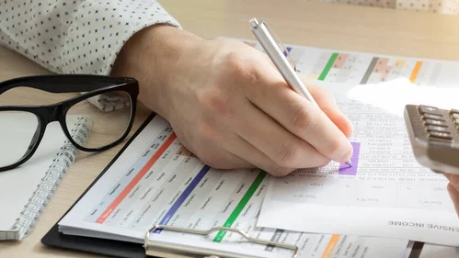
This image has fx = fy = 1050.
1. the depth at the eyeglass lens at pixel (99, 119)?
I'd say 80.5 cm.
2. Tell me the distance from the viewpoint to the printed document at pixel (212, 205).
69.3 cm, roughly.
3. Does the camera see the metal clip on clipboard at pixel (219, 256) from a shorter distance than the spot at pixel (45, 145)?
Yes.
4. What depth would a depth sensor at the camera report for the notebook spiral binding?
Approximately 71.8 cm.
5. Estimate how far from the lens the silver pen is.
Estimated at 69.2 cm.
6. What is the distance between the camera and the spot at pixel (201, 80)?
It's about 75.0 cm away.
